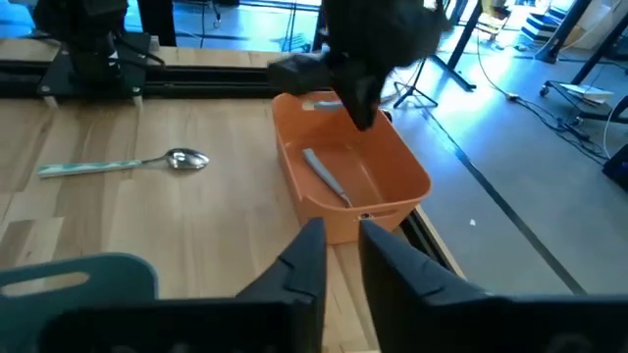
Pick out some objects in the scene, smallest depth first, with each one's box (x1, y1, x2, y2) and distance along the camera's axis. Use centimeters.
metal spoon: [37, 148, 209, 178]; 40.0 cm
orange plastic bin: [272, 93, 431, 244]; 41.6 cm
grey handled utensil: [302, 148, 352, 208]; 43.6 cm
stack of books: [560, 83, 614, 106]; 265.3 cm

